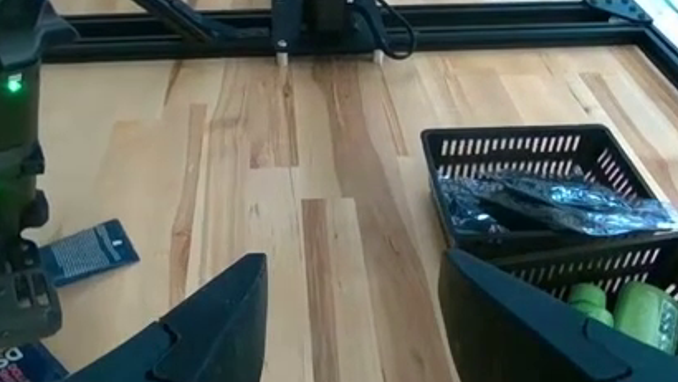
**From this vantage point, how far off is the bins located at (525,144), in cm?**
44.8 cm

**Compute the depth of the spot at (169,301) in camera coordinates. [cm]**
37.4 cm

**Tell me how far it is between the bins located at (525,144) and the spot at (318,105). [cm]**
20.2 cm

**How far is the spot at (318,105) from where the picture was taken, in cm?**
53.8 cm

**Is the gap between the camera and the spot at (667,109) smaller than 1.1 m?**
yes

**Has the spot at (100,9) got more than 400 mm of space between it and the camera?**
yes

